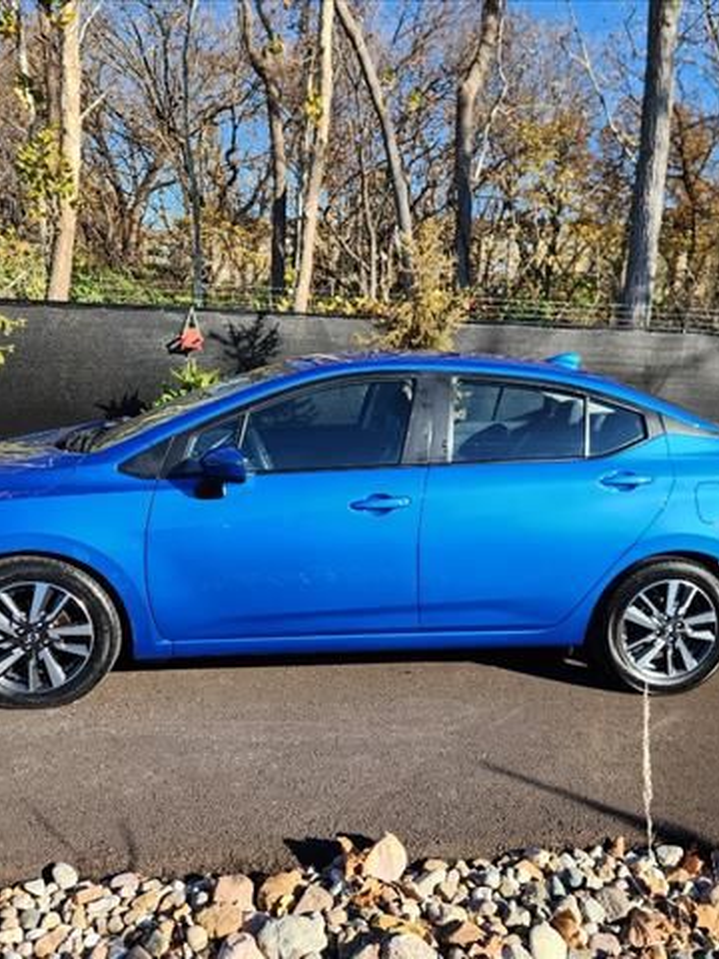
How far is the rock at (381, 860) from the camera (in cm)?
268.6
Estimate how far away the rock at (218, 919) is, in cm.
244.1
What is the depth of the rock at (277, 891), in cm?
258.0
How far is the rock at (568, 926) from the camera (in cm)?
247.1
